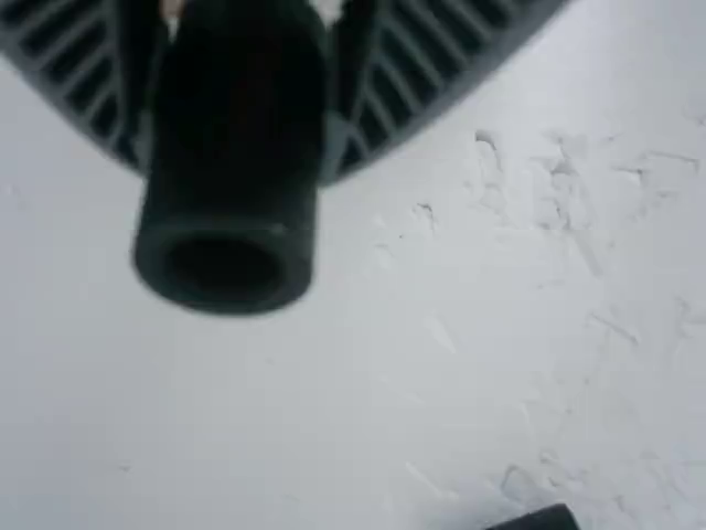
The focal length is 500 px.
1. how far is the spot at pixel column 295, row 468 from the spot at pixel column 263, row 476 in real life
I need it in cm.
1.6 cm
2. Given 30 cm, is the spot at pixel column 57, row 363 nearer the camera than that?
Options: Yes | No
Yes
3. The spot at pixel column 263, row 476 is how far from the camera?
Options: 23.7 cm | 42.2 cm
23.7 cm
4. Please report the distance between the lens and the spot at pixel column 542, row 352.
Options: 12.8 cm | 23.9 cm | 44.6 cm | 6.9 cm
23.9 cm
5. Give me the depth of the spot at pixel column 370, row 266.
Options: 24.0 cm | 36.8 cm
24.0 cm
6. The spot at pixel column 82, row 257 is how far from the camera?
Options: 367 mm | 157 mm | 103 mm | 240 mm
240 mm
